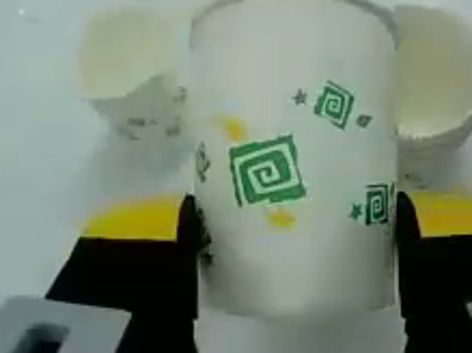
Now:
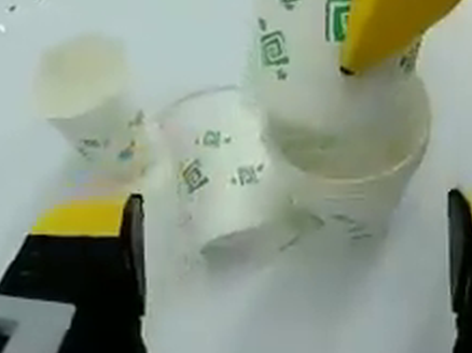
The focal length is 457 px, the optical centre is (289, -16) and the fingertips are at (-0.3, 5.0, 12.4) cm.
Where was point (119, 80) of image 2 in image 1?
[166, 53]
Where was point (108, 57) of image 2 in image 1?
[151, 30]
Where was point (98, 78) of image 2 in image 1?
[142, 53]
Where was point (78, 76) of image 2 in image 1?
[121, 52]
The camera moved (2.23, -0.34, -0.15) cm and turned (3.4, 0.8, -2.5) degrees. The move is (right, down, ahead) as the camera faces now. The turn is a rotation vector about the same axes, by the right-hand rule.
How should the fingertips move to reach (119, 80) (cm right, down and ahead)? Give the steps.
Same point in image 1: (166, 53)
Lens distortion: too large to triangulate
Depth ≈ 24.5 cm
Right of the camera ≈ -9.8 cm
Down from the camera ≈ 5.5 cm
Offset = (right, down, depth) - fingertips = (-9.8, 5.5, 24.5) - (-0.3, 5.0, 12.4) = (-9.5, 0.5, 12.1) cm
Between the fingers? no
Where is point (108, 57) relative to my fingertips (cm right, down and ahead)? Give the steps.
Same point in image 1: (151, 30)
Lens distortion: too large to triangulate
Depth ≈ 26.1 cm
Right of the camera ≈ -11.0 cm
Down from the camera ≈ 4.4 cm
Offset = (right, down, depth) - fingertips = (-11.0, 4.4, 26.1) - (-0.3, 5.0, 12.4) = (-10.7, -0.6, 13.7) cm
Between the fingers? no
